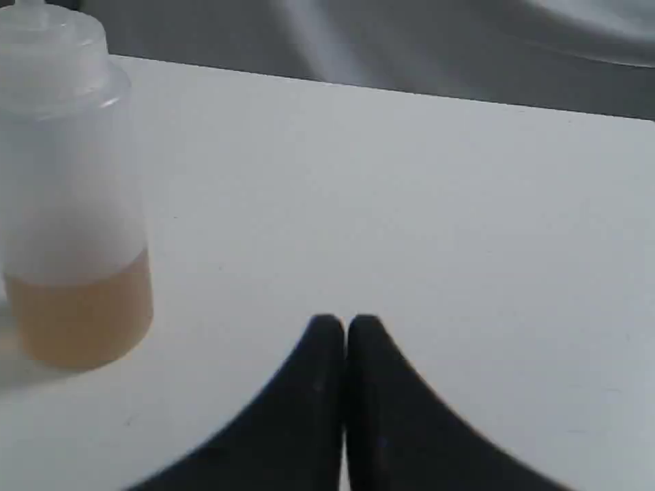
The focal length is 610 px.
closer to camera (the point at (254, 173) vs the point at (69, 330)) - the point at (69, 330)
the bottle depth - 26.1 cm
